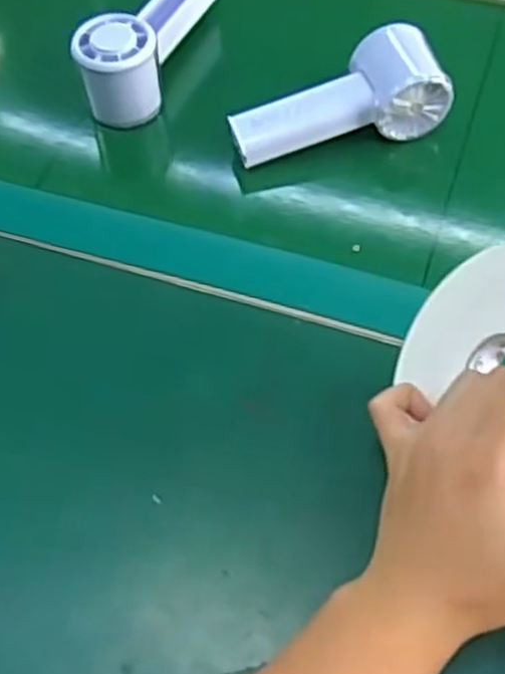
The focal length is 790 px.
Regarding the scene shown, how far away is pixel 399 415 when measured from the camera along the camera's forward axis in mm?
394

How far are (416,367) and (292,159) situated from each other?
0.673 ft

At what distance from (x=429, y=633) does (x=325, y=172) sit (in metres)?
0.345

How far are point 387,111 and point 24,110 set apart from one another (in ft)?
4.108

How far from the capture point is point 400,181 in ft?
1.915

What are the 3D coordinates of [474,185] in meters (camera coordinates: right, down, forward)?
(0.282, -0.193, 0.995)

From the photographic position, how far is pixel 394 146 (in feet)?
1.853

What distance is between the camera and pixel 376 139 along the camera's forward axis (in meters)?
0.561

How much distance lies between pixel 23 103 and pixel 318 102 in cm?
121.6

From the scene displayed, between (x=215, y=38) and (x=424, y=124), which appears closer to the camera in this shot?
(x=424, y=124)

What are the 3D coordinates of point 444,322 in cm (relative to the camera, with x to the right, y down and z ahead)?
(10.1, -0.8, 41.4)

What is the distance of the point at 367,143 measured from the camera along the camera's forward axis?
561mm

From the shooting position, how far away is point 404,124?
0.548m

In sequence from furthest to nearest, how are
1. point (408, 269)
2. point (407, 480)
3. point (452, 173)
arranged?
point (452, 173), point (408, 269), point (407, 480)

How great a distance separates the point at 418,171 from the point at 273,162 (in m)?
0.112

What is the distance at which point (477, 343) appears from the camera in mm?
395

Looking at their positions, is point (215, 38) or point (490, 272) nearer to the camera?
point (490, 272)

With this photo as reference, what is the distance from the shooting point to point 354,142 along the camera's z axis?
0.560m

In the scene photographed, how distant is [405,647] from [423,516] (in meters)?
0.055

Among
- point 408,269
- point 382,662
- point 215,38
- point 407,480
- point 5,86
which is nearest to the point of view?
point 382,662

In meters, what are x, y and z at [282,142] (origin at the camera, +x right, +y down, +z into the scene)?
(0.021, -0.135, 0.544)

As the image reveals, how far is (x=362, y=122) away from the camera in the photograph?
0.542 meters

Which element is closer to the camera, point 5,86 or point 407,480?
point 407,480
